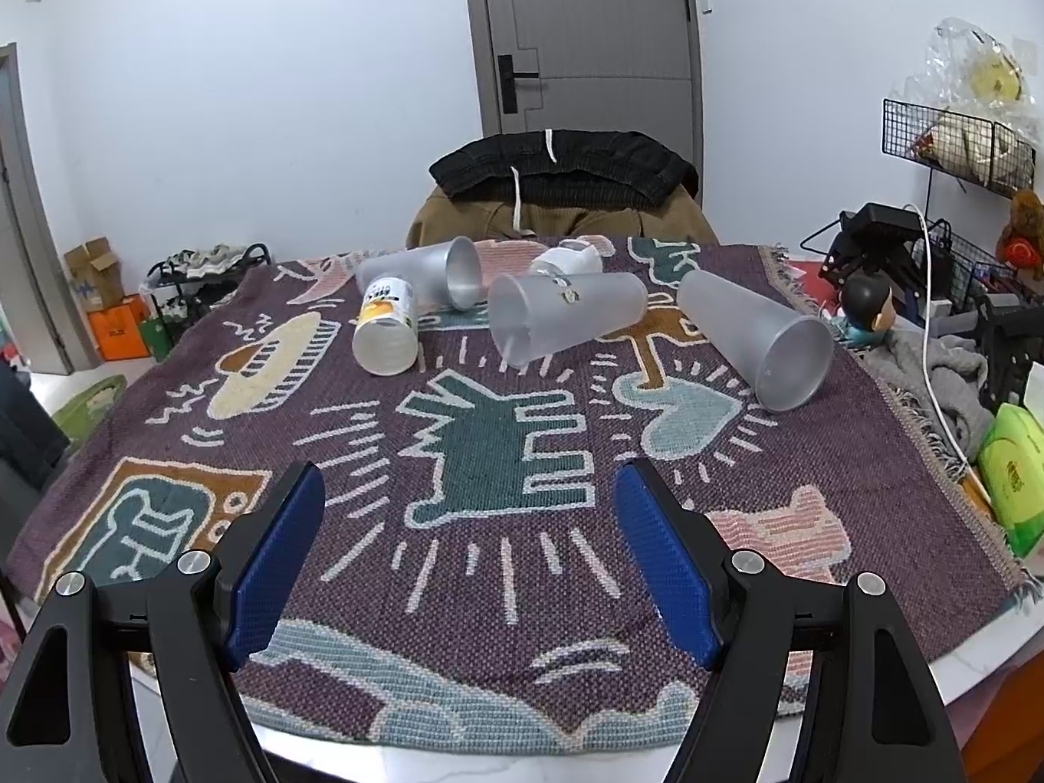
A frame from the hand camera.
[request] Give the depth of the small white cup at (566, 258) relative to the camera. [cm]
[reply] 50.5
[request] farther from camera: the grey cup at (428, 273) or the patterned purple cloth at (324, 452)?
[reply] grey cup
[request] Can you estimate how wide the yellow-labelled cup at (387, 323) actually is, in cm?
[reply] 5.7
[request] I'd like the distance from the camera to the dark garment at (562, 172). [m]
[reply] 0.801
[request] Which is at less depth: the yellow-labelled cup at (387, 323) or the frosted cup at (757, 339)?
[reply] frosted cup
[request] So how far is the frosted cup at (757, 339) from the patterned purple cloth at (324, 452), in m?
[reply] 0.358
